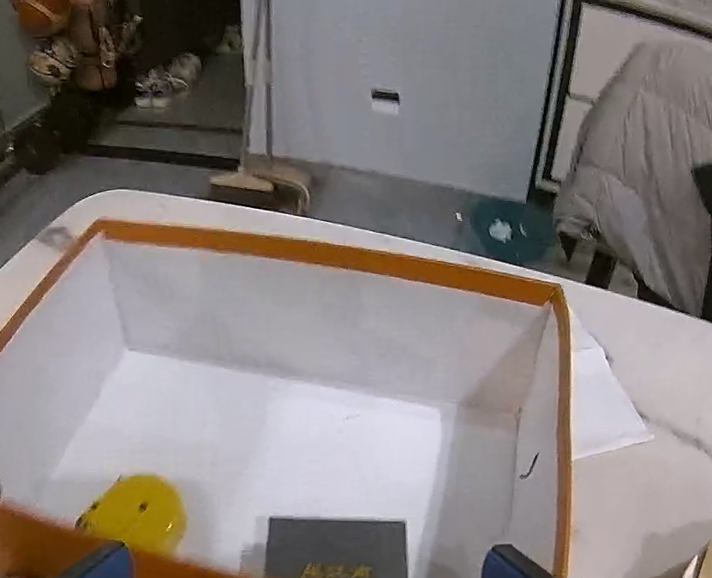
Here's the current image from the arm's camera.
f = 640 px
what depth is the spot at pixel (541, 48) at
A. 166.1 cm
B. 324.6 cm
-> A.
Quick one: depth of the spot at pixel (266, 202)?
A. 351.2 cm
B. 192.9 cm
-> B.
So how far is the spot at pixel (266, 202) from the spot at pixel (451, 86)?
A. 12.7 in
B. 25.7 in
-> B.
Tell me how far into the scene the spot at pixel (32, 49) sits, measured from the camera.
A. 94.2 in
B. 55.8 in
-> A.
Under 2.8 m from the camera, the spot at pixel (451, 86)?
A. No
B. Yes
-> B.
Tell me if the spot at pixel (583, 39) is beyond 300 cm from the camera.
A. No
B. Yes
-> A.
